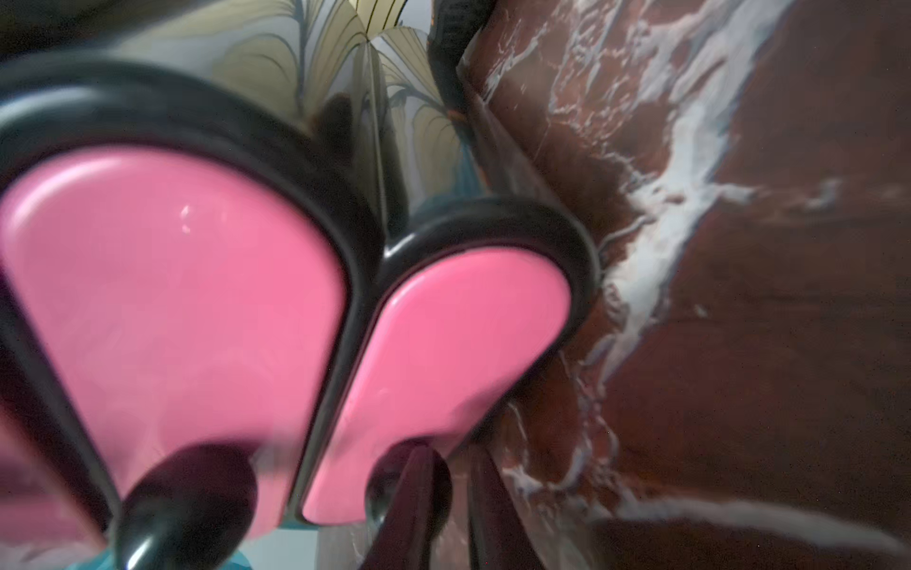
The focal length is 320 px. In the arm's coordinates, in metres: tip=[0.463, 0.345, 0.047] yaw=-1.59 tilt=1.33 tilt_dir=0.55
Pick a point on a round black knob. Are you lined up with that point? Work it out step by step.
Round black knob: at (181, 525)
Spot straight below the gripper: (526, 464)
Gap right in the picture ≈ -0.011 m
Gap up in the picture ≈ -0.013 m
Picture right, in the arm's axes = (cos(yaw), sin(yaw)) = (cos(-1.59), sin(-1.59)) = (-0.019, -1.000)
Picture up, in the arm's axes = (-sin(yaw), cos(yaw)) = (1.000, -0.019)
Move = gap right · picture right + gap up · picture up = -0.011 · (-0.019, -1.000) + (-0.013) · (1.000, -0.019) = (-0.013, 0.011) m
New position = tip + move = (0.463, 0.345) + (-0.013, 0.011) = (0.450, 0.356) m
Distance to move = √((-0.013)² + 0.011²) = 0.017 m
Lined up (within 0.02 m)? 0.017 < 0.02, so yes
